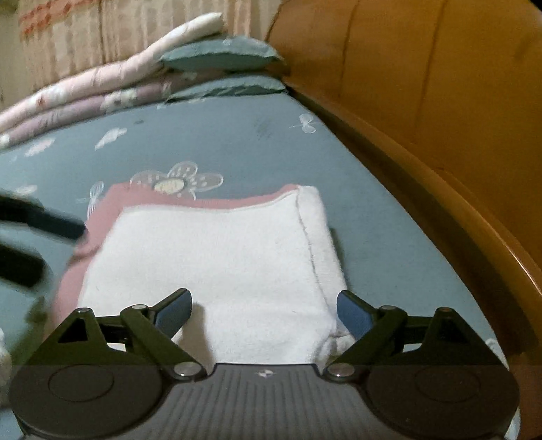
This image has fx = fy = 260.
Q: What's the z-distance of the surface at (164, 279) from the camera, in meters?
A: 0.155 meters
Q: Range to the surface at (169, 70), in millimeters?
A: 855 millimeters
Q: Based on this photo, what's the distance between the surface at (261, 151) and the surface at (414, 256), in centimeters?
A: 30.3 centimeters
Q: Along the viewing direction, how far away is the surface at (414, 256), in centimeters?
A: 24.3 centimeters
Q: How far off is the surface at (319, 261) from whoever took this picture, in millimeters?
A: 166 millimeters
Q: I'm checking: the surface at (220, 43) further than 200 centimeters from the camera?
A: no
